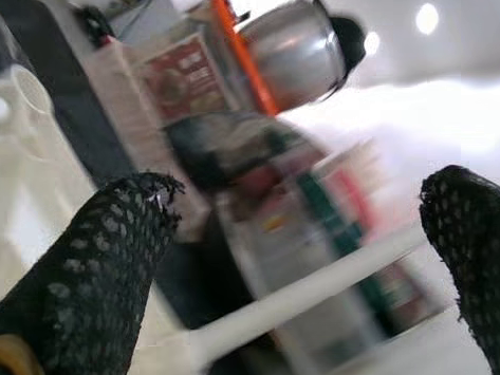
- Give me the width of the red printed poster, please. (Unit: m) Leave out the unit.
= 0.165
